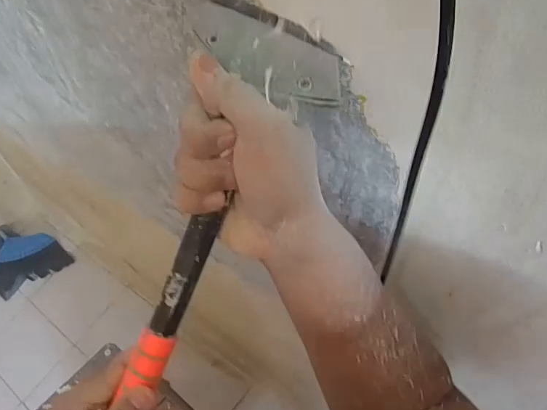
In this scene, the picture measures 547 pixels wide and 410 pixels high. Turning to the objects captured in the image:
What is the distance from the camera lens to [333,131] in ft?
0.98

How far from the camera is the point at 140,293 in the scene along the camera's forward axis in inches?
62.33

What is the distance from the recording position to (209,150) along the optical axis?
0.786ft

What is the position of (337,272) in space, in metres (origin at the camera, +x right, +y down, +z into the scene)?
(0.039, 0.039, 0.263)

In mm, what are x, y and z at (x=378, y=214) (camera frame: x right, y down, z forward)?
(80, 6, 332)

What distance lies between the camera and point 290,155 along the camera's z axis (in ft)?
0.75

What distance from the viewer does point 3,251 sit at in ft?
5.09

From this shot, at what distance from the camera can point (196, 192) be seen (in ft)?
0.80

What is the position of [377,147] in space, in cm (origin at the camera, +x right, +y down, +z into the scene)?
(6.9, -3.6, 28.2)

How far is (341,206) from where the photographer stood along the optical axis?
35.8 cm

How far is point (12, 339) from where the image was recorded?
57.55 inches

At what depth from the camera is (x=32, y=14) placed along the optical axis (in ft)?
1.35
